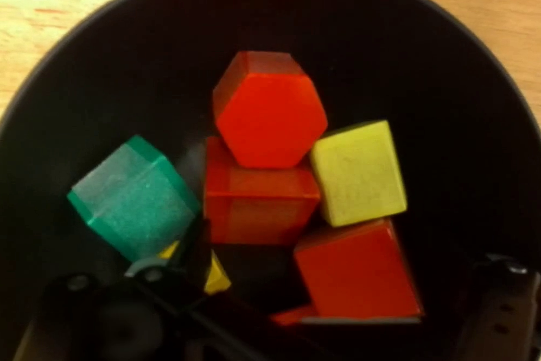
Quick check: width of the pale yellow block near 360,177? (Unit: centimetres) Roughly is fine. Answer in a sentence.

The real width of the pale yellow block near 360,177 is roughly 3 centimetres.

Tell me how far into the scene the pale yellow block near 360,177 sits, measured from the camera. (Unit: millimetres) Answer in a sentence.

The camera sees the pale yellow block near 360,177 at a depth of 142 millimetres.

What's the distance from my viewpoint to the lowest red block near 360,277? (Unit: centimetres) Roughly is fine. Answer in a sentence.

The z-distance from the camera to the lowest red block near 360,277 is 15 centimetres.

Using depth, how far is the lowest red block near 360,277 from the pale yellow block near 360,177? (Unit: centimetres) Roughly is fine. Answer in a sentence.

Taking depth into account, the lowest red block near 360,277 and the pale yellow block near 360,177 are 4 centimetres apart.

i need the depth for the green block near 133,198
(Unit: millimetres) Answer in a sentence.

Along the camera's viewing axis, the green block near 133,198 is 142 millimetres out.

